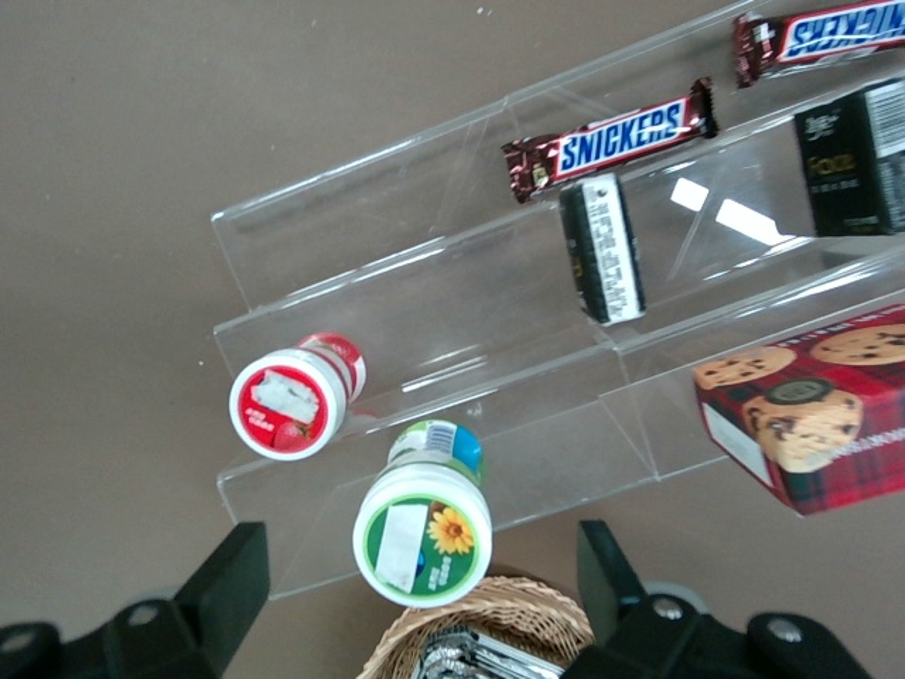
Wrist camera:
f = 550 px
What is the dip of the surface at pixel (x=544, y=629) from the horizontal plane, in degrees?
16
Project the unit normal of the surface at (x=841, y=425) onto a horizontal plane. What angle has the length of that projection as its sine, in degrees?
9
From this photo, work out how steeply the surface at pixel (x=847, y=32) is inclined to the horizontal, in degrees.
20
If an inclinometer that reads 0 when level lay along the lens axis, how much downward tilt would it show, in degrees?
80
